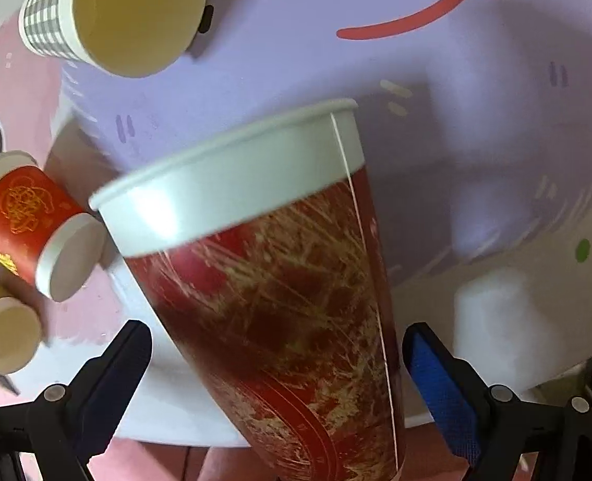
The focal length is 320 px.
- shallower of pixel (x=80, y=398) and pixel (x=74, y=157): pixel (x=80, y=398)
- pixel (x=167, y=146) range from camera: 16.2 centimeters
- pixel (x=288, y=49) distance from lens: 14.2 centimeters
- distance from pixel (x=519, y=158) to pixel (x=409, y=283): 10.3 centimeters
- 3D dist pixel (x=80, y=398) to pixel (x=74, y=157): 16.5 centimeters
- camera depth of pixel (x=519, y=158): 15.3 centimeters
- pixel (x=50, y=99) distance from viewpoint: 15.4 centimeters
